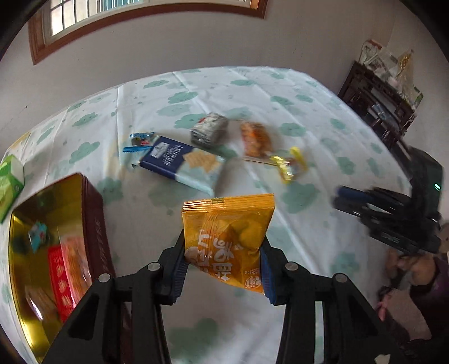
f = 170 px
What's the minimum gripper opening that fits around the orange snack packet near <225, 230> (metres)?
0.044 metres

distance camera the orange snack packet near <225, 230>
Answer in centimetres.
9.0 centimetres

